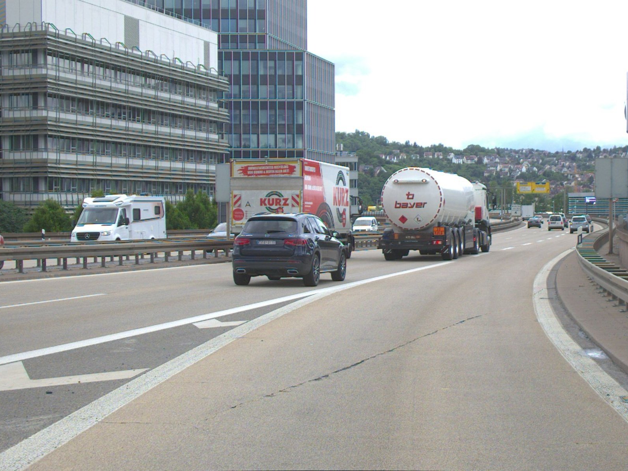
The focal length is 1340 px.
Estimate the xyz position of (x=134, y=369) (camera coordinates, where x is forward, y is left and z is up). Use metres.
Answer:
(13.59, 1.81, -1.34)

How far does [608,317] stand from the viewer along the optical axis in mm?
20320

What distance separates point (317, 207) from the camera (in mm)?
45253

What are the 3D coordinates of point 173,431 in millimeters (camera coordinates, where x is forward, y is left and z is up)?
(9774, 1018, -1415)

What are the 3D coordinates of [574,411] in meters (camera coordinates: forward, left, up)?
(11.16, -2.17, -1.46)

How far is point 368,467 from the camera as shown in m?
8.48

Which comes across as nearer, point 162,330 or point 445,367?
point 445,367

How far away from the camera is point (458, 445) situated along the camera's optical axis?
9.49 metres

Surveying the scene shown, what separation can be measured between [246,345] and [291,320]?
12.6 feet

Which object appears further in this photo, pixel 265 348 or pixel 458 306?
pixel 458 306

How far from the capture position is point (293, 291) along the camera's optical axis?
27307mm

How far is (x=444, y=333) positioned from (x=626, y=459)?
31.0 feet

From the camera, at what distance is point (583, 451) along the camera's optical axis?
9.26 meters

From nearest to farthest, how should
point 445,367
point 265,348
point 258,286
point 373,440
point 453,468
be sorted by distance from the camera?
point 453,468
point 373,440
point 445,367
point 265,348
point 258,286

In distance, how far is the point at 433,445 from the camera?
30.7 feet

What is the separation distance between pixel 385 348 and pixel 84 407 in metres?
6.05

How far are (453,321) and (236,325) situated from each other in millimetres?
3490

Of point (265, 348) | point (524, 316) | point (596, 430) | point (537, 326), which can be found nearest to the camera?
point (596, 430)

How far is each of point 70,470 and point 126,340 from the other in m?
8.46

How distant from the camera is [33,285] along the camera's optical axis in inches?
1102

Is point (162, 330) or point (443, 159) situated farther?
point (443, 159)

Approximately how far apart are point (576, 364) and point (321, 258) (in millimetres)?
15025

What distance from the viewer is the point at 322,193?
1804 inches
